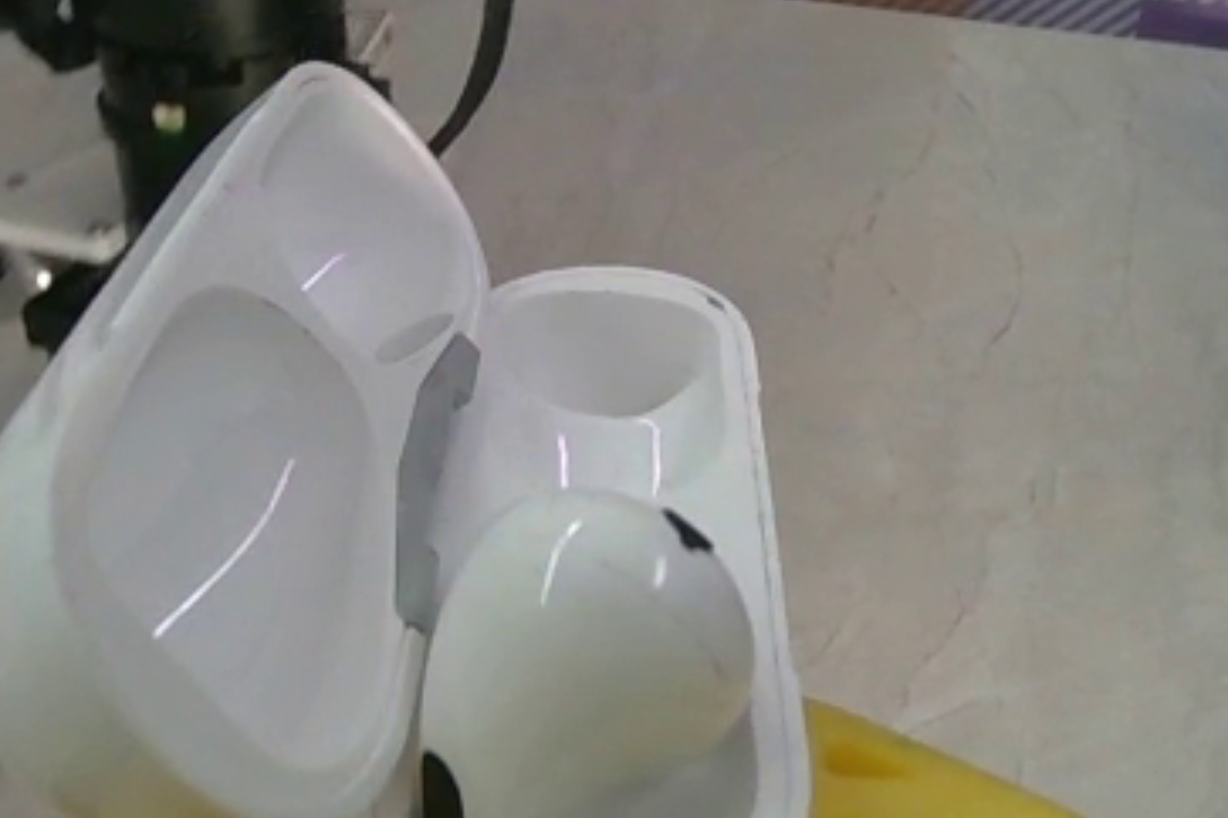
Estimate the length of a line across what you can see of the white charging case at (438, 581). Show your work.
Physical size ~ 3.8 cm
Edges: (61, 355), (806, 802)
Apparent size = sqrt((806 - 61)**2 + (802 - 355)**2) = 869 px
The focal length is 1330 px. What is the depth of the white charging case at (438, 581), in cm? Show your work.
Depth = focal length * physical size / apparent size = 1330 * 3.8 / 869 = 5.8 cm
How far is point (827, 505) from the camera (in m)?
0.405
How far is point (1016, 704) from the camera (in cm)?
34.7
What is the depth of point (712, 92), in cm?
60.5
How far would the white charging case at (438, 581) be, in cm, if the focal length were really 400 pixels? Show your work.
Depth = focal length * physical size / apparent size = 400 * 3.8 / 869 = 1.7 cm
